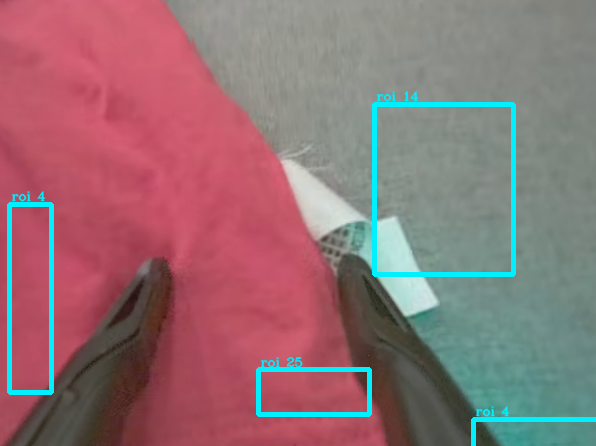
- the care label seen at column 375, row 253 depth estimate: 10.3 cm
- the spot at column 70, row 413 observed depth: 6.2 cm
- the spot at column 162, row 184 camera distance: 11.6 cm
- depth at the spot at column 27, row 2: 15.4 cm
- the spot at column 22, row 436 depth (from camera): 5.7 cm
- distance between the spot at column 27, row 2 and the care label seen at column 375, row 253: 16.2 cm
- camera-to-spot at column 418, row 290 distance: 9.8 cm
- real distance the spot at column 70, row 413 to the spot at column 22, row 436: 0.7 cm
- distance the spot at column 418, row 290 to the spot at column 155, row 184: 7.4 cm
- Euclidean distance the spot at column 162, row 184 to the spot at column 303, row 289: 5.0 cm
